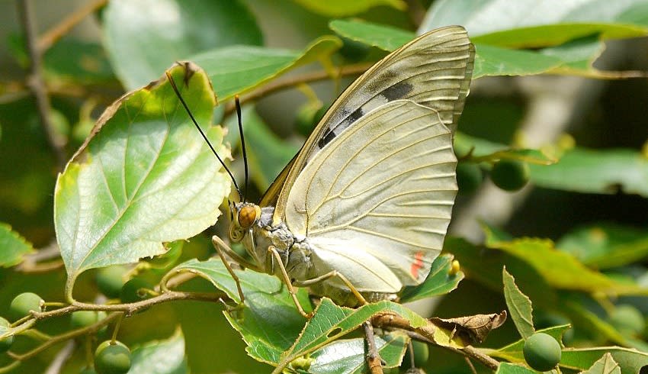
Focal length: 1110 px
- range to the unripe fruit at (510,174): 8 in
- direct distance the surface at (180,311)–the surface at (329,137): 2 in
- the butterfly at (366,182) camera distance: 7 in
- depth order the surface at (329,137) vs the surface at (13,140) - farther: The surface at (13,140)
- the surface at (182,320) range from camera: 8 in
